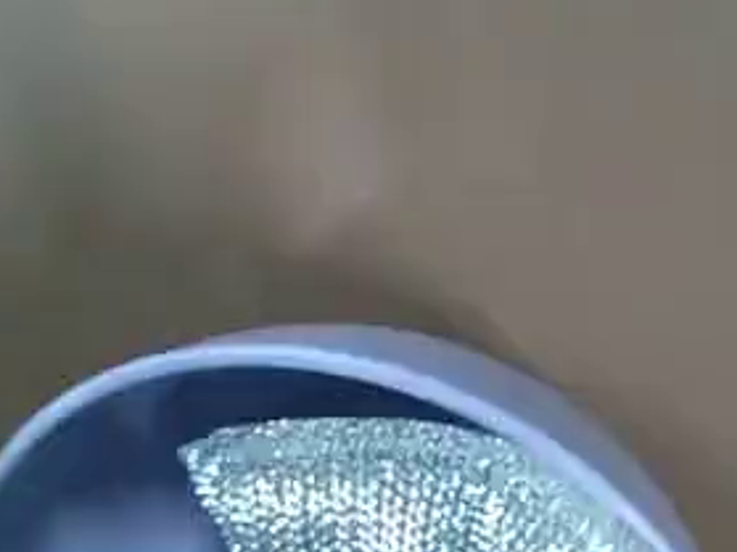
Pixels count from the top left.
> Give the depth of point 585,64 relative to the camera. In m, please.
~0.175 meters
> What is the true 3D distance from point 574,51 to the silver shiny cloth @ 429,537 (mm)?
~85 millimeters
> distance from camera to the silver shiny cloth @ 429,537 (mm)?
~156 millimeters
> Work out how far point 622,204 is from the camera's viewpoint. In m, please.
~0.180 meters
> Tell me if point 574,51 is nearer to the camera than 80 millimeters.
no
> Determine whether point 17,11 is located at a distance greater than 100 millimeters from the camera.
yes
